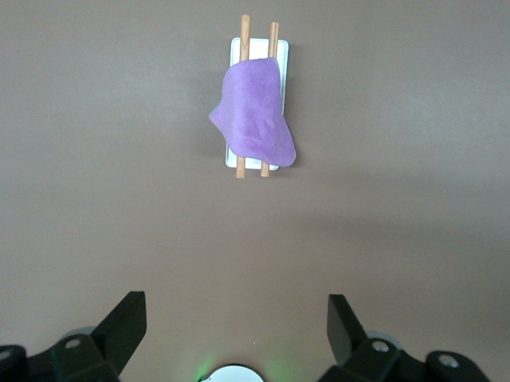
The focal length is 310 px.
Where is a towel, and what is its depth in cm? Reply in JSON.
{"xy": [249, 118], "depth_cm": 47.1}
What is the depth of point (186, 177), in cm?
63.0
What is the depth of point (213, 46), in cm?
57.6
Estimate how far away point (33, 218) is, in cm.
66.3
